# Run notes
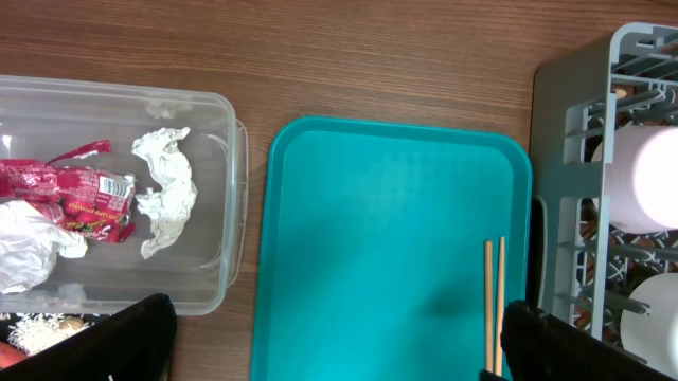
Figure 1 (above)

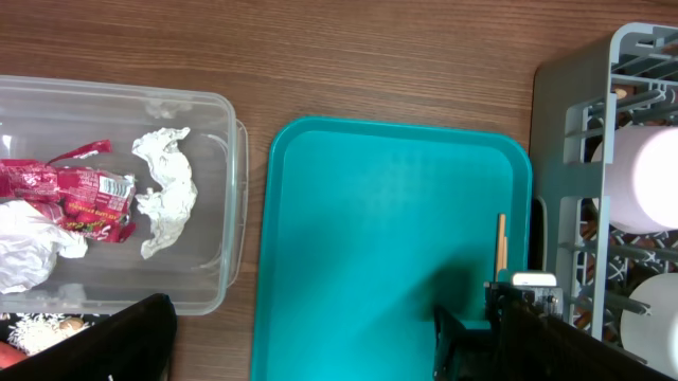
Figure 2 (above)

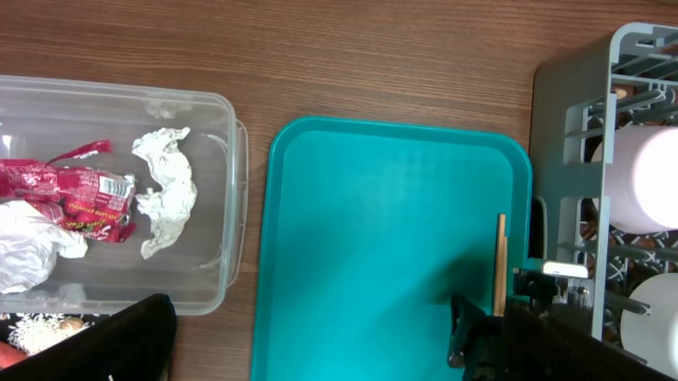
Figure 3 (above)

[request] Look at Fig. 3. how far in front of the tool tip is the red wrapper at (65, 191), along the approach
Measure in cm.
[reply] 23.8
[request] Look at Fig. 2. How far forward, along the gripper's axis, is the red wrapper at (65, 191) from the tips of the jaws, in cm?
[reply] 23.8
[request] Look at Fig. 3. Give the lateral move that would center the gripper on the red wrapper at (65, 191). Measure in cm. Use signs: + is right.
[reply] -27.9
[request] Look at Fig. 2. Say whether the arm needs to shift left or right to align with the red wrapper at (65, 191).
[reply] left
